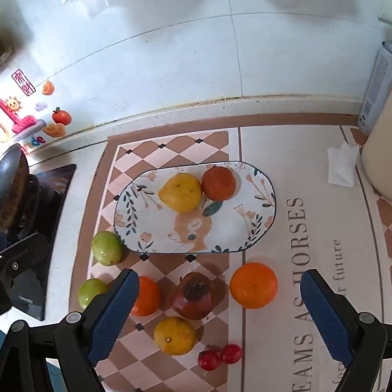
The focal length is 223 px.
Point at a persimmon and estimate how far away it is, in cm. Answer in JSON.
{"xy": [218, 183], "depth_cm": 33.6}
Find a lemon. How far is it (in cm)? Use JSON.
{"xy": [181, 193], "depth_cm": 33.1}
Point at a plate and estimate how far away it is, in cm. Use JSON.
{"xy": [149, 225], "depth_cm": 37.9}
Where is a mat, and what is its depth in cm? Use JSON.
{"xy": [310, 168], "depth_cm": 38.5}
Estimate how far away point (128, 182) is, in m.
0.44
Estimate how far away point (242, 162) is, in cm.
37.6
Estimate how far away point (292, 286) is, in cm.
30.8
